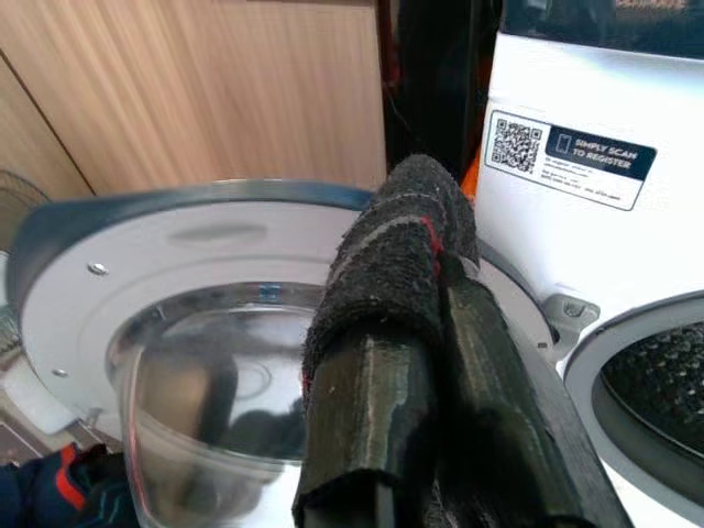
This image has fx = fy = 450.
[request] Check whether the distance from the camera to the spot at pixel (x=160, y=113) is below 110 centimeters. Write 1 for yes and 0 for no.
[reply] 1
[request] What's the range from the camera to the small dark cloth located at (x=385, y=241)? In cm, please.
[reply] 7.0 centimeters
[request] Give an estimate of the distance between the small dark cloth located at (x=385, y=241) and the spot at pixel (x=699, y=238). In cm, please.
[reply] 27.1 centimeters
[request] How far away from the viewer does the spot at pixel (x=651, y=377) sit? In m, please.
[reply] 0.513 meters
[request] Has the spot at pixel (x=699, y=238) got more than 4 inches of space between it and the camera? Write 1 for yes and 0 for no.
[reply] 1
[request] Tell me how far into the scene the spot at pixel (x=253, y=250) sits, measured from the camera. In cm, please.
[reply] 27.7 centimeters
